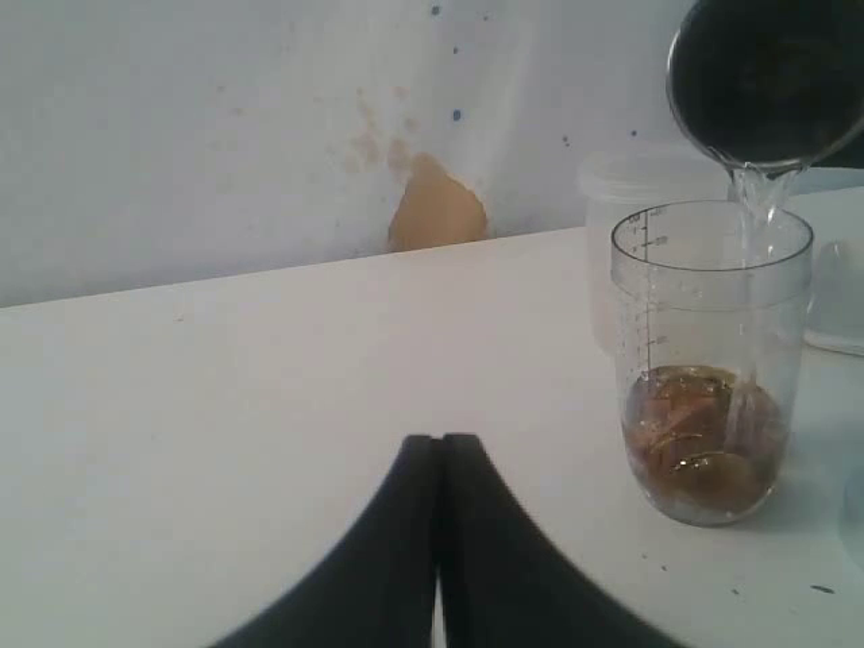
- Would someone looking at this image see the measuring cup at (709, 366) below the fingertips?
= No
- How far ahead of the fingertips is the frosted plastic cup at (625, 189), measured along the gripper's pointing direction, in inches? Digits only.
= 12.3
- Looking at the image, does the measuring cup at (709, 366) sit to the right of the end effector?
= Yes
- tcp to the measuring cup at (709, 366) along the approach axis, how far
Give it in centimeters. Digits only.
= 16.2
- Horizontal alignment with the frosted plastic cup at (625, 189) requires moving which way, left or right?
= right
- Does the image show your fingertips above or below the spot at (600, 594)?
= Above
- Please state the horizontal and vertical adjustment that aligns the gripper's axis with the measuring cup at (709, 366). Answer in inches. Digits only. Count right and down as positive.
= 4.8, 2.4
